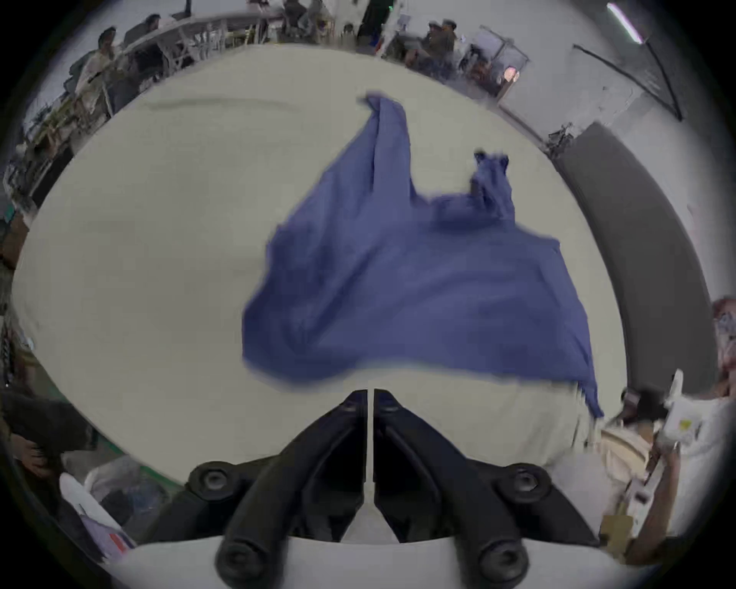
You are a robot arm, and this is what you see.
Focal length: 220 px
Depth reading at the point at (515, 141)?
approximately 68.1 cm
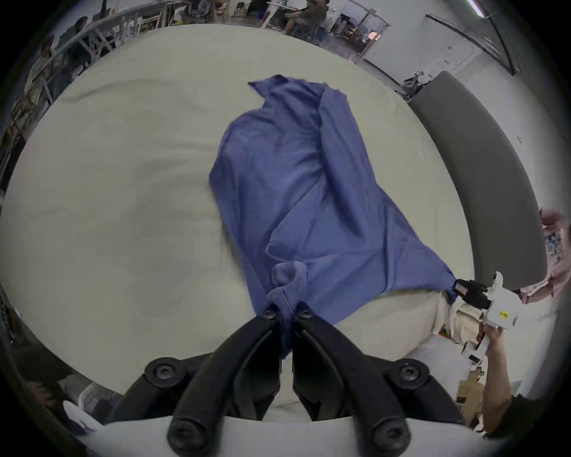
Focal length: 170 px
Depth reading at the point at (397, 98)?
approximately 73.8 cm
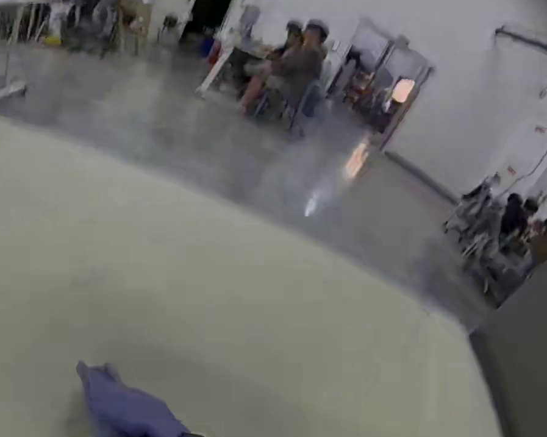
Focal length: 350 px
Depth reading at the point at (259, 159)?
approximately 299.8 cm
